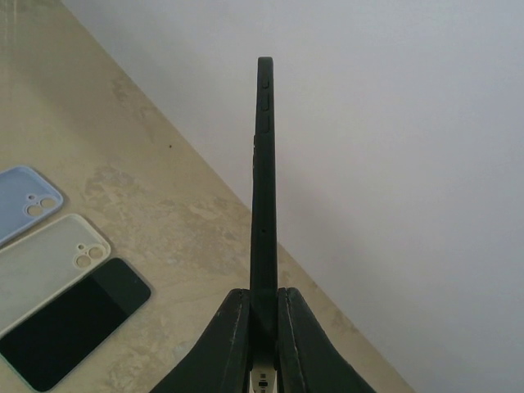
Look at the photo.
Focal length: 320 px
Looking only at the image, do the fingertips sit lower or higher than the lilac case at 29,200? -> lower
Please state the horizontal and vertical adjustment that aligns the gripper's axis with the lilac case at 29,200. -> left by 29.0 centimetres, down by 10.5 centimetres
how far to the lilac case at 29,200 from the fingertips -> approximately 41.1 centimetres
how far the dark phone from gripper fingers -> approximately 33.7 centimetres
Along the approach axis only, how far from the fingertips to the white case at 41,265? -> approximately 21.4 centimetres
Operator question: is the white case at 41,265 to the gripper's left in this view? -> yes
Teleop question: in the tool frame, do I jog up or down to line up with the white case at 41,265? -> down
